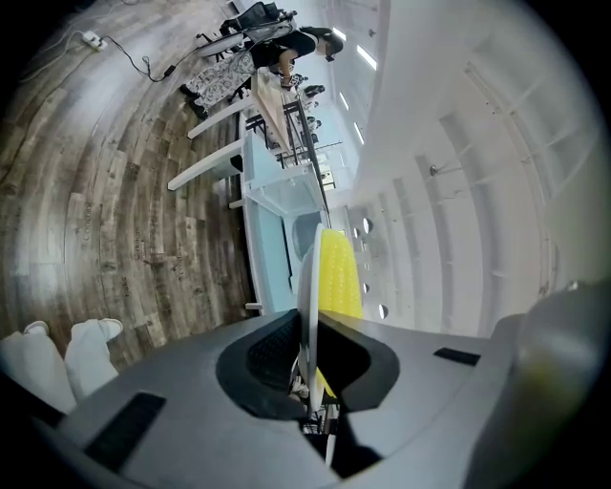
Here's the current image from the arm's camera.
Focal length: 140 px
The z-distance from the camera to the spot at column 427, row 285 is 11.8 ft.
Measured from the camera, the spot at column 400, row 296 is 16.0 ft away.
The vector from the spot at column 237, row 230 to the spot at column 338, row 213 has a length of 18.6 ft.
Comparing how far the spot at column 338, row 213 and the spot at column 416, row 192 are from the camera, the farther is the spot at column 338, row 213.
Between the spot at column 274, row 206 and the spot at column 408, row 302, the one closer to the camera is the spot at column 274, row 206.
